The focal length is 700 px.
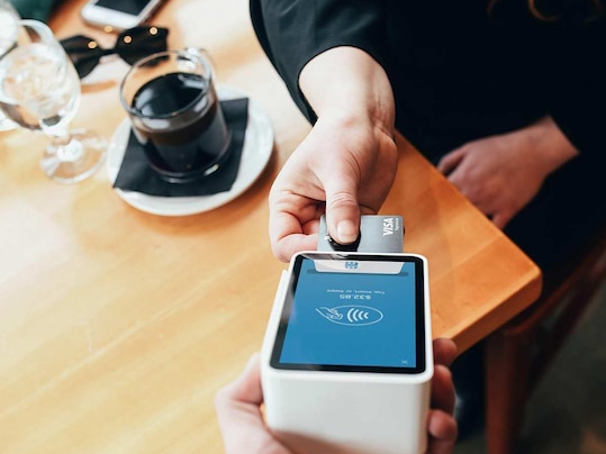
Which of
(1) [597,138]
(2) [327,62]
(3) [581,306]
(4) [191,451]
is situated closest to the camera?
(4) [191,451]

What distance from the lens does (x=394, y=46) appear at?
85 cm

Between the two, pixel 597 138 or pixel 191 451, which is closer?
pixel 191 451

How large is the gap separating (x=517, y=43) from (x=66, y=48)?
0.54m

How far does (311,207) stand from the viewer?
2.02 feet

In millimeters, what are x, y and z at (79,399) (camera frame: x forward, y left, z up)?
(603, 189, -146)

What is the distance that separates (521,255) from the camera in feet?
2.03

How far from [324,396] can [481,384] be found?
72 centimetres

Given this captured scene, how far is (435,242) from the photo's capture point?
0.63 metres

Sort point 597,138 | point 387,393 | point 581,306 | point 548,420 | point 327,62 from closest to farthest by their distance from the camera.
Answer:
point 387,393, point 327,62, point 597,138, point 581,306, point 548,420

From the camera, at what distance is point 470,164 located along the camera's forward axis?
87 cm

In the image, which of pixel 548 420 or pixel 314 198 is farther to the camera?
pixel 548 420

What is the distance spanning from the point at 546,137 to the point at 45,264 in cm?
59

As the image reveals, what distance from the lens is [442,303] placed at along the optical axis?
1.97 feet

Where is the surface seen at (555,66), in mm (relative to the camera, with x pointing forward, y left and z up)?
(831, -306, 194)

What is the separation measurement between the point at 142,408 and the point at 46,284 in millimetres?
171

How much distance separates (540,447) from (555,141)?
0.59 meters

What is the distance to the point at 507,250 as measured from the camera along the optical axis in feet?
2.04

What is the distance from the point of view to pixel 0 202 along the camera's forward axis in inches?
29.6

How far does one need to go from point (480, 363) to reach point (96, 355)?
623 mm

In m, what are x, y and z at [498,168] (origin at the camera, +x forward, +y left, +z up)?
(0.86, -0.24, 0.07)

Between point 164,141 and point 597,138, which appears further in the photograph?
point 597,138

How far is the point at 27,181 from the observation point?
0.77m
